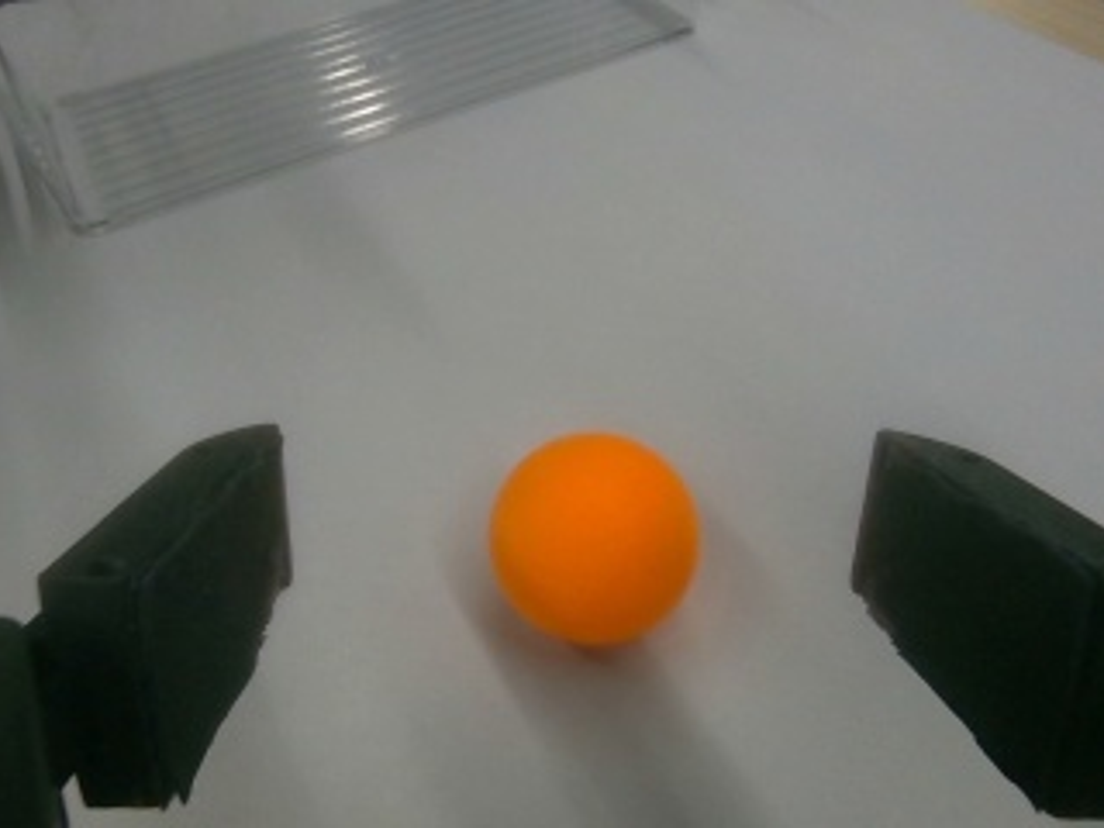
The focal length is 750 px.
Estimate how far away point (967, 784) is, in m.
0.138
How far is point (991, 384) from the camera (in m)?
0.193
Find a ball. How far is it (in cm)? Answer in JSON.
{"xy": [595, 536], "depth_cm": 13.0}
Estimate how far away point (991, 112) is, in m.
0.267
